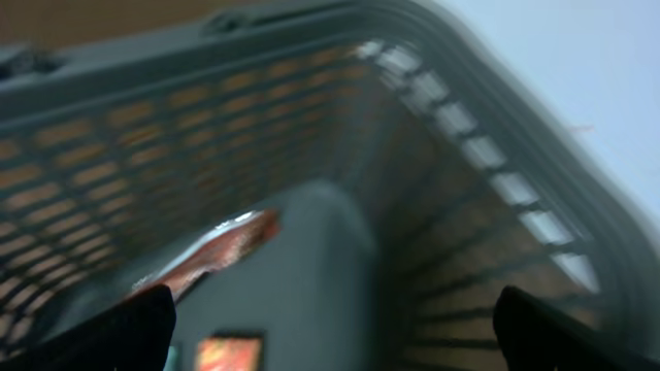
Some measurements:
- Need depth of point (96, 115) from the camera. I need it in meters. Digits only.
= 0.196
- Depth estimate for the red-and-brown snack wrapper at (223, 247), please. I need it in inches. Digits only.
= 14.8
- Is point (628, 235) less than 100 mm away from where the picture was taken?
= no
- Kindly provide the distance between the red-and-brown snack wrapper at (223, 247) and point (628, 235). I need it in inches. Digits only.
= 13.6
